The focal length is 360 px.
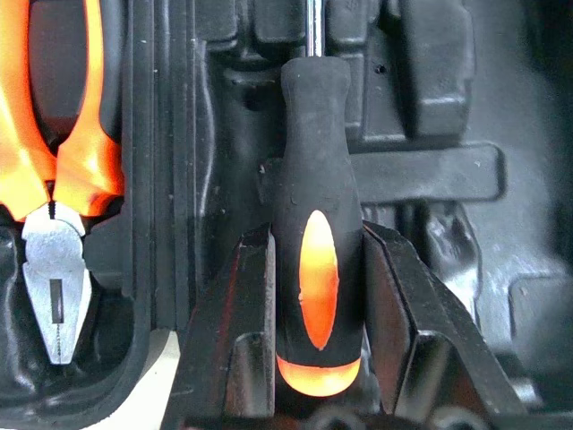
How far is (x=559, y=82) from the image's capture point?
0.110 metres

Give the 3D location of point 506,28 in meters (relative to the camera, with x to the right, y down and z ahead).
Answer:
(0.073, -0.062, 0.114)

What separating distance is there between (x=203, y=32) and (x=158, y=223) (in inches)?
2.49

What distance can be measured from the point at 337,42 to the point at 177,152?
6.1cm

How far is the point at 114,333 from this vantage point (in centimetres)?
11.5

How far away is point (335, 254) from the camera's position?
7.8 cm

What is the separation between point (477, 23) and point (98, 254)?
5.64 inches

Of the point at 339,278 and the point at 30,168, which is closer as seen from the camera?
the point at 339,278

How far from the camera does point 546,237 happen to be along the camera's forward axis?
11.0 centimetres

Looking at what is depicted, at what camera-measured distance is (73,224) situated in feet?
0.372

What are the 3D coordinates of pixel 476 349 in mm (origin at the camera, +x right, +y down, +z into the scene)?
(30, 21, 55)

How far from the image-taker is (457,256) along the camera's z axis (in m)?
0.109

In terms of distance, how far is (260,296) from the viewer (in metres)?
0.064

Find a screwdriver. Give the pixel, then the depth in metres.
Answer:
(319, 242), 0.079 metres

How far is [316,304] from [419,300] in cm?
2.4

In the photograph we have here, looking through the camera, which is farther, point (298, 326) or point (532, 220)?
point (532, 220)

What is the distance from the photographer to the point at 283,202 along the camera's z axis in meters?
0.083

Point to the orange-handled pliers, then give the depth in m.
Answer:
[57,170], 0.114 m
